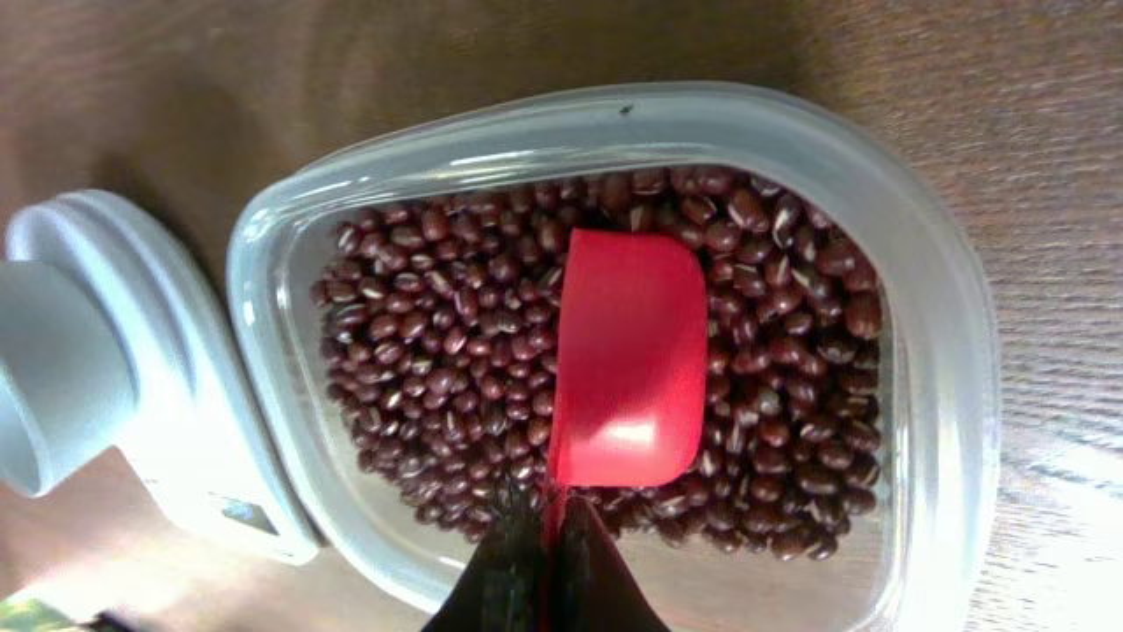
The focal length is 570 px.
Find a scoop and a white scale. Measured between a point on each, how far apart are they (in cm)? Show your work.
Scoop: at (629, 394), depth: about 10.7 cm
White scale: at (193, 441), depth: about 30.9 cm
Difference in the image plane: about 21.9 cm
Depth difference = 30.9 - 10.7 = 20.2 cm
Straight-line distance = sqrt(difference in the image plane^2 + depth difference^2) = sqrt(21.9^2 + 20.2^2) = 29.8 cm
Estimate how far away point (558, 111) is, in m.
0.087
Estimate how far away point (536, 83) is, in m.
0.167
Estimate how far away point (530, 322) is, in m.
0.132
